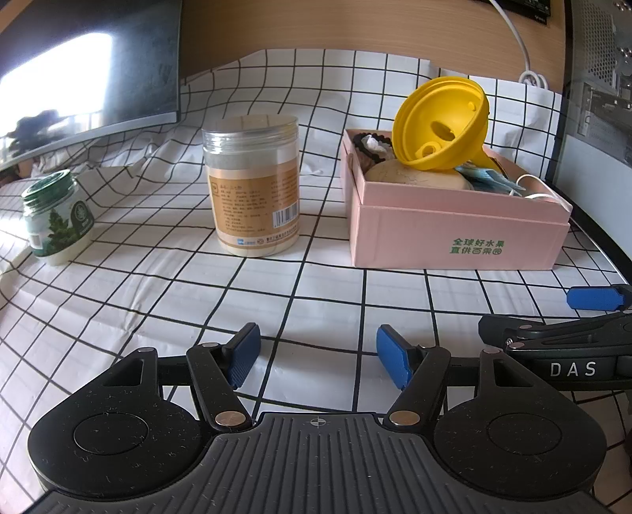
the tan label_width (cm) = 6.6
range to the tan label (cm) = 20.9
